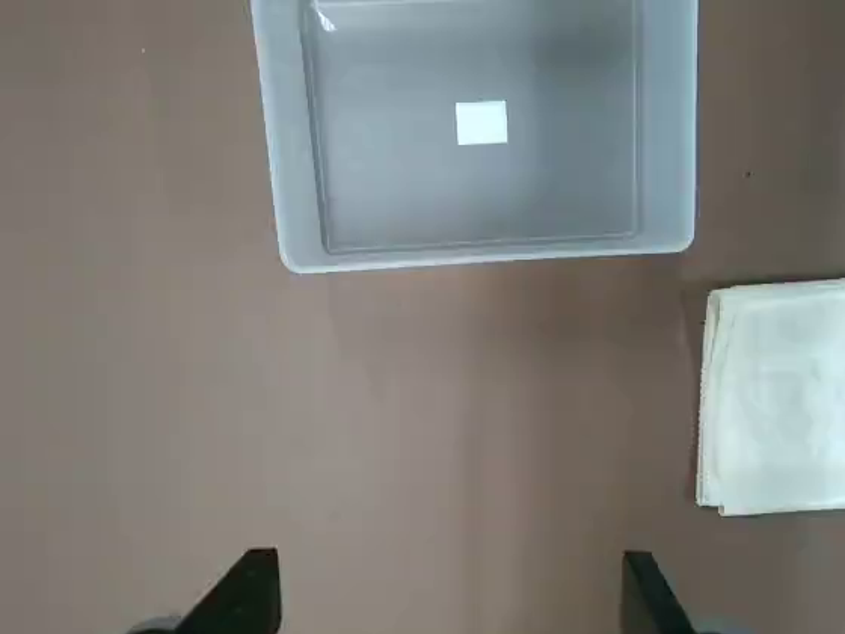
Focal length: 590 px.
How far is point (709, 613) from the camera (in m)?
0.647
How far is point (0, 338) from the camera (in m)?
0.545
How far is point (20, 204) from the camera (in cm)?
52.2
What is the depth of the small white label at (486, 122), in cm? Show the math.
Physical span ~ 4.5 cm
Opposite edges: (456, 125), (505, 121)
Apparent span = sqrt((505 - 456)**2 + (125 - 121)**2) = 49 px
Distance = focal length * physical span / apparent span = 590 * 4.5 / 49 = 54.2 cm
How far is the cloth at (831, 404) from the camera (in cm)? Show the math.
Physical span ~ 23.5 cm
Opposite edges: (831, 281), (831, 507)
Apparent span = 507 - 281 = 226 px
Distance = focal length * physical span / apparent span = 590 * 23.5 / 226 = 61.3 cm
